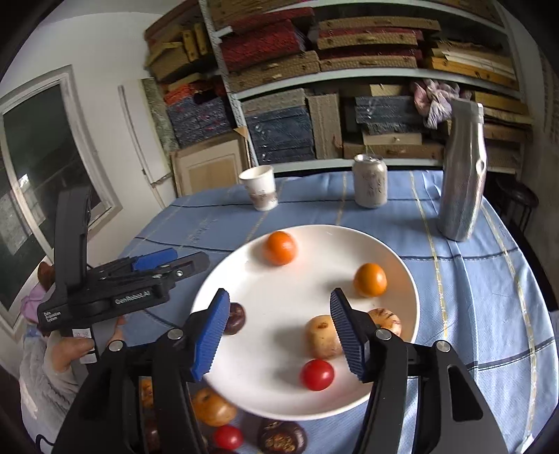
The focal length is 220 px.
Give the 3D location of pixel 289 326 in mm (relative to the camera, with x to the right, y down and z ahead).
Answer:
(10, 100, 228)

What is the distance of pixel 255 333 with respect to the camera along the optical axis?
230 millimetres

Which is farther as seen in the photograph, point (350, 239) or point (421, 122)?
point (421, 122)

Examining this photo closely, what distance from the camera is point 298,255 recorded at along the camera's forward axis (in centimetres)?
30.9

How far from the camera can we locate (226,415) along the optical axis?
13.9 cm

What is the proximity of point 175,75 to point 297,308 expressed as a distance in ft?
5.867

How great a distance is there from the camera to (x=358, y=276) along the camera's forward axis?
0.224 metres

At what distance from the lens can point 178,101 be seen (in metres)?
1.241

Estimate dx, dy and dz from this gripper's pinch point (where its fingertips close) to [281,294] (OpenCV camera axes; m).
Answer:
(0.000, 0.035, 0.139)

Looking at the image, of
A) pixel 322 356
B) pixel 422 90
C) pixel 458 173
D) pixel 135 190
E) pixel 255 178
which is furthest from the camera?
pixel 135 190

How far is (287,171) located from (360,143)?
19.80 inches

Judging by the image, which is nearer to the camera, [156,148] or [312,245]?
[312,245]

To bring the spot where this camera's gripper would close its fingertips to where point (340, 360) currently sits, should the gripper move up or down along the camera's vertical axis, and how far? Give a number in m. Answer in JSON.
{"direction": "down", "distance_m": 0.084}

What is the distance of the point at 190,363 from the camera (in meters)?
0.058

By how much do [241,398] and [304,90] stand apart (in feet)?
4.394

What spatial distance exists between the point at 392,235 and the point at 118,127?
1613mm

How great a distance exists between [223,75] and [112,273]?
52.53 inches

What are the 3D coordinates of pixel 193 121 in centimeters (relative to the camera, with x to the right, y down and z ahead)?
(-64.9, -86.4, 132.9)

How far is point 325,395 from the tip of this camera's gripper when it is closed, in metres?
0.112

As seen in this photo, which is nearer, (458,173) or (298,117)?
(458,173)

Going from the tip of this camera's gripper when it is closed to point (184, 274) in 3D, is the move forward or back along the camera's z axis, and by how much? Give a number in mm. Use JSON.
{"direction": "forward", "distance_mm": 43}

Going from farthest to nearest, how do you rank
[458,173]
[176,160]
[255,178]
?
[176,160]
[255,178]
[458,173]

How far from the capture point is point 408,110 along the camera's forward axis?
86.4cm

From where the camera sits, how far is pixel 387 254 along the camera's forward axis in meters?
0.239

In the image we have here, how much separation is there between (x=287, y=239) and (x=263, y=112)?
1148 millimetres

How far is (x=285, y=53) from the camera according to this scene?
0.801 metres

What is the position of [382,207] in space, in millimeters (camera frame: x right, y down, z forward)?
(193, -59, 374)
